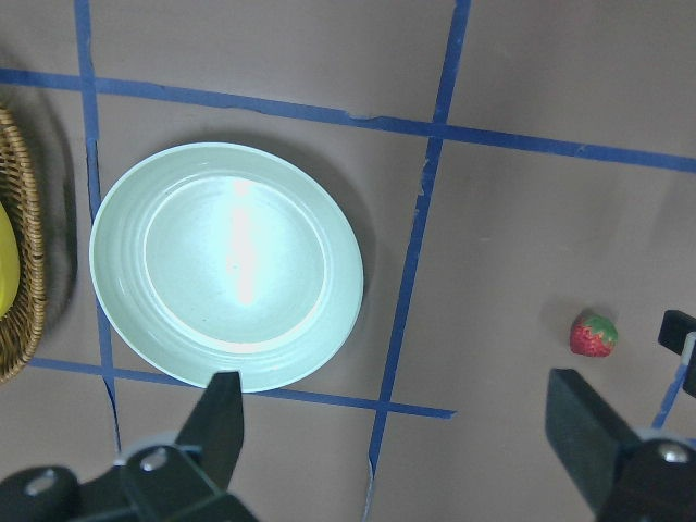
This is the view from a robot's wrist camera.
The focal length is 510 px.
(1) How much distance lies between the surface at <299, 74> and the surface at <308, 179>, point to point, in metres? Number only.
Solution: 0.069
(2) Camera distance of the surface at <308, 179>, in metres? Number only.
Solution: 0.338
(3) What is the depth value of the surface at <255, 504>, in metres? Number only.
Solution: 0.490
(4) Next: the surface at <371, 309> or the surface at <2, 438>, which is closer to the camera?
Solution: surface at <371, 309>
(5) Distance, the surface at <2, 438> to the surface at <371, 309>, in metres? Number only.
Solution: 0.367
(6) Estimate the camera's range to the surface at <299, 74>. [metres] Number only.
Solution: 0.334
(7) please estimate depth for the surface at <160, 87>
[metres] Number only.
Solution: 0.339
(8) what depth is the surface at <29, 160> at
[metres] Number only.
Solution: 0.327
